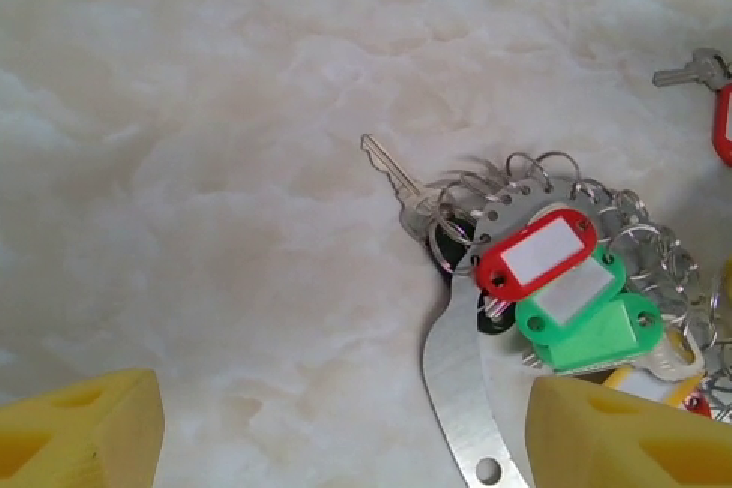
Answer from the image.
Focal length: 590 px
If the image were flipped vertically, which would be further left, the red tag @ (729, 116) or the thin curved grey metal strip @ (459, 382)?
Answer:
the thin curved grey metal strip
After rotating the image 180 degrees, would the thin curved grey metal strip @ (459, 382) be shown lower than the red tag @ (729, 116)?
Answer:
no
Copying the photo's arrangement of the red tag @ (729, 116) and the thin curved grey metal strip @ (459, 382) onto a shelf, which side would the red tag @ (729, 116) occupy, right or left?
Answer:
right
